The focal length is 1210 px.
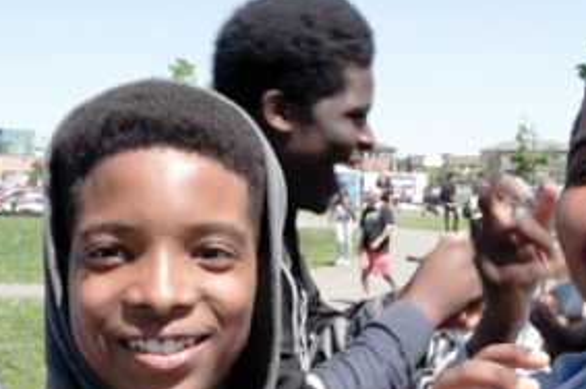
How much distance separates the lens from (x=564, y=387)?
1.95 meters

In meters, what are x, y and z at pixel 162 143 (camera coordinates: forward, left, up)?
(1.83, 0.20, 0.08)

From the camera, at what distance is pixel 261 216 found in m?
1.98

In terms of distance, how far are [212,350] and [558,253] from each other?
0.94 meters

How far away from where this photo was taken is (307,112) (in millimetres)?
3333

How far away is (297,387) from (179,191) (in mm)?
921

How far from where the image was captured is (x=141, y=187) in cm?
179

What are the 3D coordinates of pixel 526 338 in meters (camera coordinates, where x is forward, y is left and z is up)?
(3.52, -0.68, -0.42)

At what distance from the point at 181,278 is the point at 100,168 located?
0.21 meters

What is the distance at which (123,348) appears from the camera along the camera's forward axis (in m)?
1.77

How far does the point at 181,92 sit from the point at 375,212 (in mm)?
15367

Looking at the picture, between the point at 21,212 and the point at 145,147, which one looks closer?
the point at 145,147

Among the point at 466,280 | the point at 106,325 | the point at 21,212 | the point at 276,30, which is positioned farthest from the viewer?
the point at 21,212

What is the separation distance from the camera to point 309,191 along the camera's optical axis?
3362 millimetres

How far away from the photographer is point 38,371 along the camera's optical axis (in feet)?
36.6

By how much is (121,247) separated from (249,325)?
300mm

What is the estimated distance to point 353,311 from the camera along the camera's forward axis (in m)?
3.61

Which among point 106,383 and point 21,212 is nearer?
point 106,383

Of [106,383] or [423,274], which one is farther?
[423,274]

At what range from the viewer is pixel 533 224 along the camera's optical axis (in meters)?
2.41

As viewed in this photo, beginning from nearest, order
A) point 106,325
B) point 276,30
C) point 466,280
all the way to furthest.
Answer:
point 106,325, point 466,280, point 276,30

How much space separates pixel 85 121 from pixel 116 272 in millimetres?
251

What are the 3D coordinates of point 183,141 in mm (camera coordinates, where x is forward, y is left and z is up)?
(1845, 166, 79)
